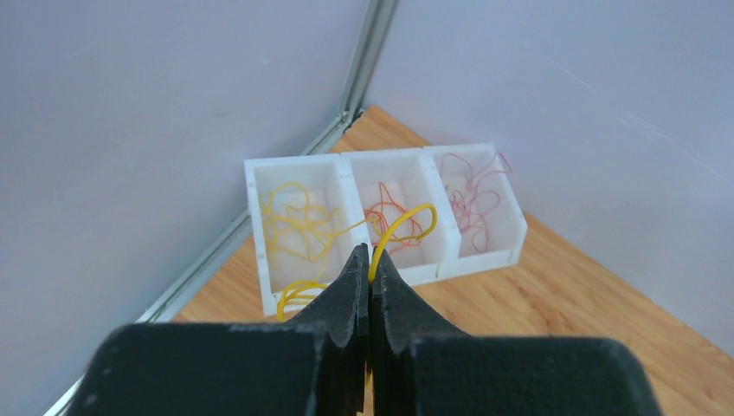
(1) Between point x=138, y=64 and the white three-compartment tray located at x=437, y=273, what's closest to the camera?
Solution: Going with point x=138, y=64.
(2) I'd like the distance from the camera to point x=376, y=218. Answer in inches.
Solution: Close to 21.6 inches.
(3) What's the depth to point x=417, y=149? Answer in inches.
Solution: I'd estimate 20.9 inches.
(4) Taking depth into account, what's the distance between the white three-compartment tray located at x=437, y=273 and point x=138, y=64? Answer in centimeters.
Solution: It comes to 39.7 centimeters.
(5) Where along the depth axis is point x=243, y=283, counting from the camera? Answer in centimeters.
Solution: It's 46.7 centimeters away.
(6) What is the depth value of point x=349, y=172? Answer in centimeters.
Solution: It's about 48.2 centimeters away.
